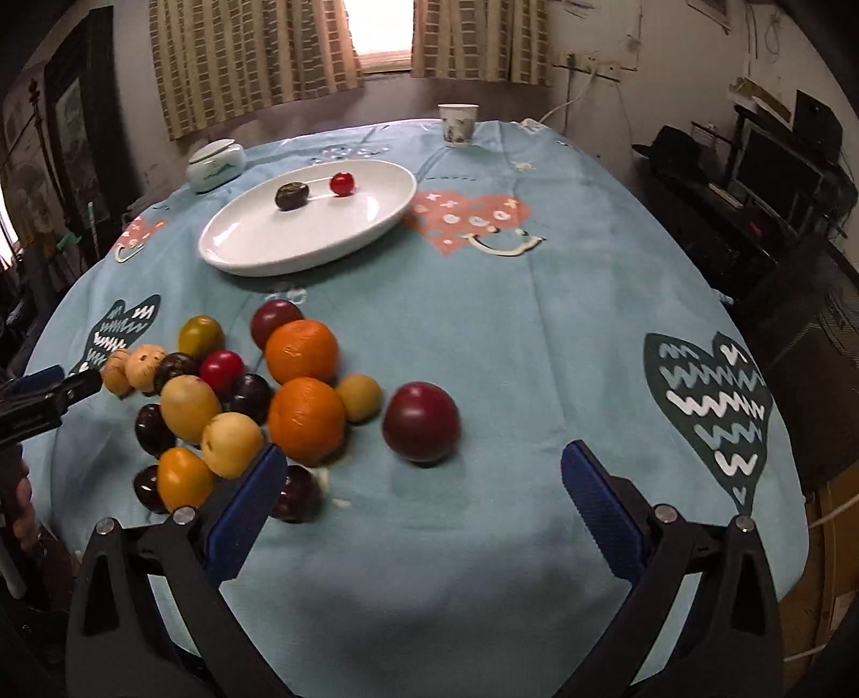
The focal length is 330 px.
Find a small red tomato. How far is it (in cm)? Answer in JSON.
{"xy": [341, 182], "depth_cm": 36.1}
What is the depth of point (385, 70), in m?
0.855
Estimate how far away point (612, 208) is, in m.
0.324
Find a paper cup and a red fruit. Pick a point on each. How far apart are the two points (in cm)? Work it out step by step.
Paper cup: at (457, 117), depth ~ 47.4 cm
Red fruit: at (422, 417), depth ~ 15.1 cm
Offset in the image plane ~ 44.7 cm
Depth offset = 47.4 - 15.1 = 32.3 cm
Straight-line distance = sqrt(offset in the image plane**2 + depth offset**2) = sqrt(44.7**2 + 32.3**2) = 55.1 cm
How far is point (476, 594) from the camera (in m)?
0.118
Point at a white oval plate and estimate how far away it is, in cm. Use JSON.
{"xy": [252, 238], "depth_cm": 33.2}
